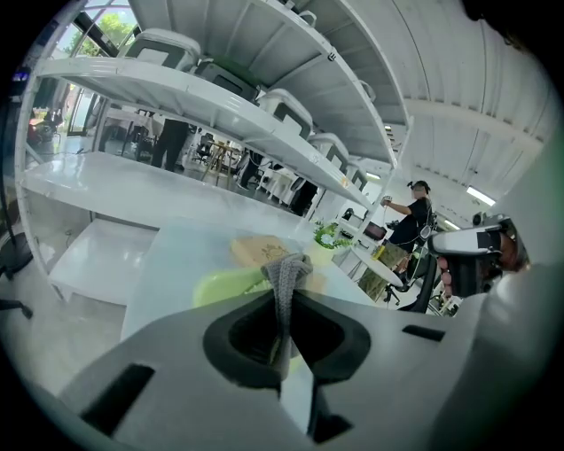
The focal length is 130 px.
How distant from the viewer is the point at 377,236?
157.7 cm

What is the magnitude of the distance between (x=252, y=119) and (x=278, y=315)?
43.5 cm

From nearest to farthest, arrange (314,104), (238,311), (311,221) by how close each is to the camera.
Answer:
(238,311)
(314,104)
(311,221)

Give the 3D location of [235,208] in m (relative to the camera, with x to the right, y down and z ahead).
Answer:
(-0.247, -0.089, 0.682)

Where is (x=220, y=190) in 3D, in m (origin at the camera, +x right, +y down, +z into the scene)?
(-0.425, -0.238, 0.857)

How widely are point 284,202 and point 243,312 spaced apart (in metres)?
3.860

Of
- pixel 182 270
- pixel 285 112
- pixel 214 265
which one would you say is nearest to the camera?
pixel 182 270

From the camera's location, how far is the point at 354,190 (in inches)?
27.94

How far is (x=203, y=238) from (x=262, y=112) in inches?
15.52

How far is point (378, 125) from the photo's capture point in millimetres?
546

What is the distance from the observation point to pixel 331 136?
668 mm

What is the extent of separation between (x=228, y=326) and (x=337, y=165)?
94.3 cm

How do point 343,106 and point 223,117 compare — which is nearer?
point 223,117

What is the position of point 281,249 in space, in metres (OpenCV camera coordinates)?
(-0.001, 0.068, 0.377)

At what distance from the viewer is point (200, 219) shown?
415 mm

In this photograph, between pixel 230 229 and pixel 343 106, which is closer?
pixel 230 229

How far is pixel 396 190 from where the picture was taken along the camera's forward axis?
3577mm

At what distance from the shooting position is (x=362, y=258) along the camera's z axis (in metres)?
0.867

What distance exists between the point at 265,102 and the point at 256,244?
0.591 m

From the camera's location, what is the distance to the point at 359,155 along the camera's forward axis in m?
1.117

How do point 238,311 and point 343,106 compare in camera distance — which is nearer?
point 238,311

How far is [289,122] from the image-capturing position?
537mm

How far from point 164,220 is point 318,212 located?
1417mm
